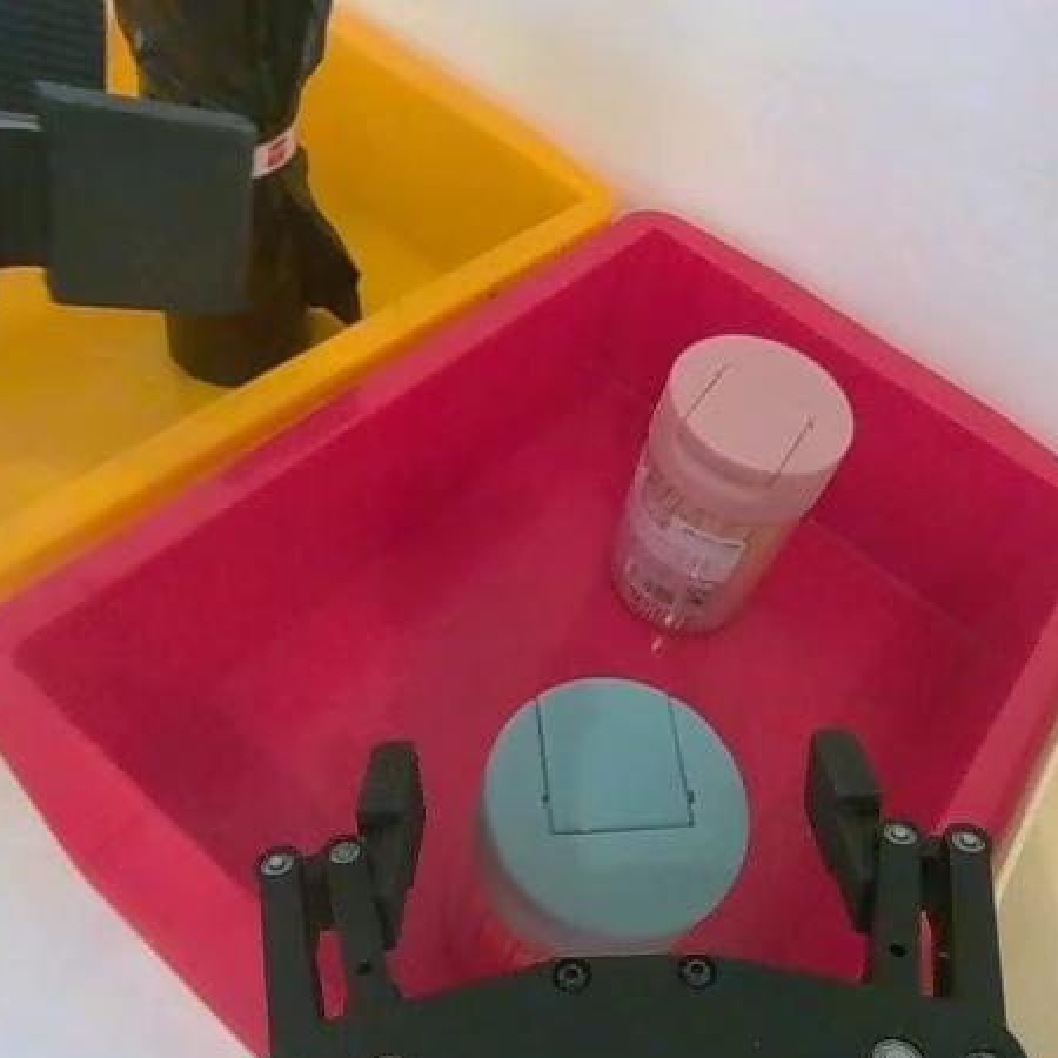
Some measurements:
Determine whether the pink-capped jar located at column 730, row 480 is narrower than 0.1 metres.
Yes
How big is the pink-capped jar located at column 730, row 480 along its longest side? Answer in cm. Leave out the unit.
8.8
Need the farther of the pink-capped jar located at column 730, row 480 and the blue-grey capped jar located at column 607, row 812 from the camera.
pink-capped jar
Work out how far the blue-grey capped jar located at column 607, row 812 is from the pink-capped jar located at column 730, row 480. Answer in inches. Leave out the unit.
3.8
